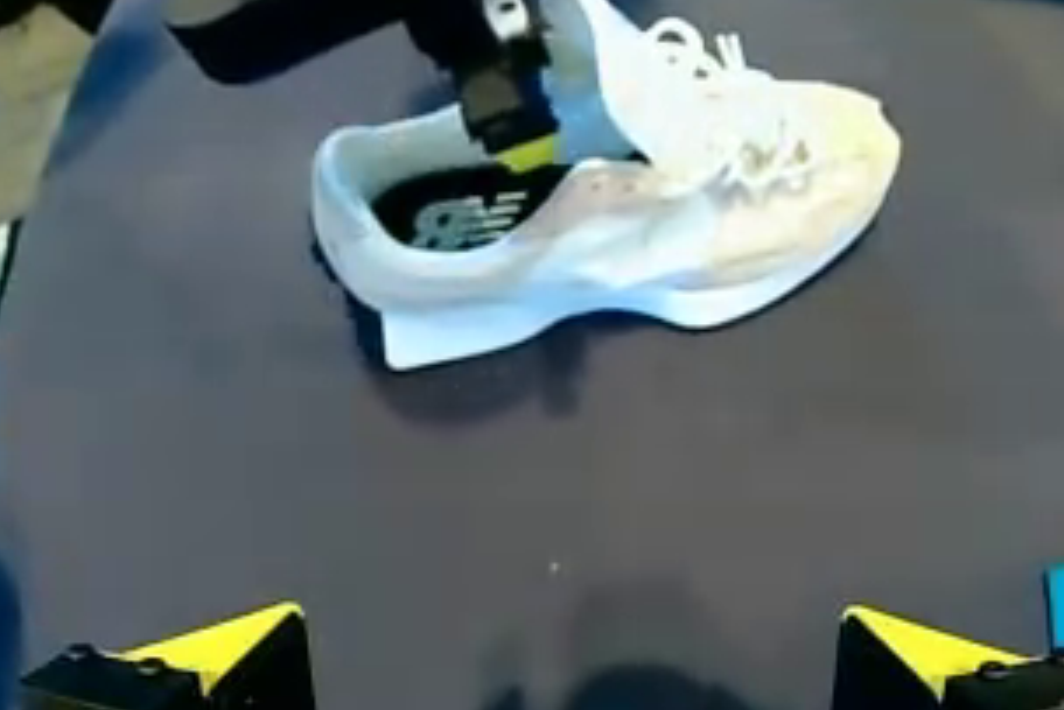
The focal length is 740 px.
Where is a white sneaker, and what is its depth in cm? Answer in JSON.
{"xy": [754, 183], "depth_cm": 30.9}
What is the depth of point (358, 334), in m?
0.380
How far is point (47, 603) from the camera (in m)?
0.336
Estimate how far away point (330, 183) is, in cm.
27.7
